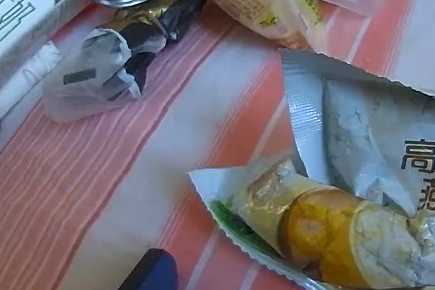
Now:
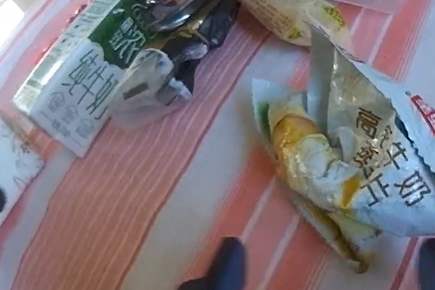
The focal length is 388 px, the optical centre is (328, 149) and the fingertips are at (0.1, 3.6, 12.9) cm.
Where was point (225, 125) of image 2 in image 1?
[176, 128]
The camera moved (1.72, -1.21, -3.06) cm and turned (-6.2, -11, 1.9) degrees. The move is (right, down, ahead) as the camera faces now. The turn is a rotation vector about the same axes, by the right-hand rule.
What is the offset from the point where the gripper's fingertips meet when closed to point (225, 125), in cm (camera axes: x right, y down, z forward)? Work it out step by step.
Same point in image 1: (176, 128)
Lens distortion: small
Without the rotation = (176, 128) rotated by (6.2, 11, -1.9) degrees = (254, 91)
Parallax in y = 91 - 125 = -34 px
Pixels from centre = 91 - 149 = -58 px
Depth = (focal length * move down - pixels from centre * move ahead) / parallax = (388 * (-1.21) - (-58) * (-3.06)) / (-34) = (-469.48 - 177.48) / (-34) = -646.96 / (-34) = 19.0 cm
Right of the camera ≈ -5.2 cm
Down from the camera ≈ -1.2 cm
Offset = (right, down, depth) - fingertips = (-5.2, -1.2, 19.0) - (0.1, 3.6, 12.9) = (-5.3, -4.8, 6.1) cm
Between the fingers? no
